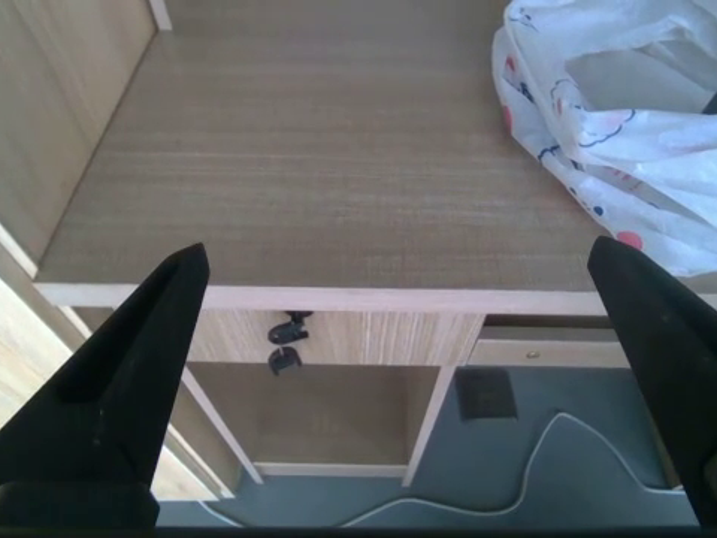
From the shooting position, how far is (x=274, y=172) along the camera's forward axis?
0.398 metres

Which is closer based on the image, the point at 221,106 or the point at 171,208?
the point at 171,208

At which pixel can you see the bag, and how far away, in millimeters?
(665,151), 305 millimeters

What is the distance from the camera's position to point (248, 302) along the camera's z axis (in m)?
0.341

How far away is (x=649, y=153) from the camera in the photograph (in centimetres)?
31.1

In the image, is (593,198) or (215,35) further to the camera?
(215,35)

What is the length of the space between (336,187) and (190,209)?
0.113 meters

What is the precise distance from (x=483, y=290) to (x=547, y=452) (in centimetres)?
82.2

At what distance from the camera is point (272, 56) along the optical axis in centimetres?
49.9

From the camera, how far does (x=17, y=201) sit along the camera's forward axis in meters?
0.317

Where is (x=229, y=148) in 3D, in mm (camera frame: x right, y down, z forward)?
(-108, -100, 415)

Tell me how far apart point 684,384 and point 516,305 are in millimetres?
260

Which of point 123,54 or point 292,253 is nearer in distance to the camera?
point 292,253

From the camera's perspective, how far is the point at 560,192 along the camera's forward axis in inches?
15.49

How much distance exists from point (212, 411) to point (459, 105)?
1.487 feet

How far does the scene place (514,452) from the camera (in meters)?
1.005

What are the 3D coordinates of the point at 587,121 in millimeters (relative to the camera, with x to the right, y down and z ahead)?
(148, -94, 323)

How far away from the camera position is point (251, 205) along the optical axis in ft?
1.233
